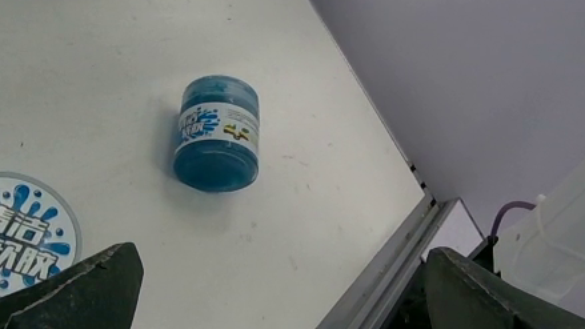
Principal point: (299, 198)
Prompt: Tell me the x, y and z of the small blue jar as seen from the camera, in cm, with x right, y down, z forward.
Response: [-6.0, -4.9, 38.0]

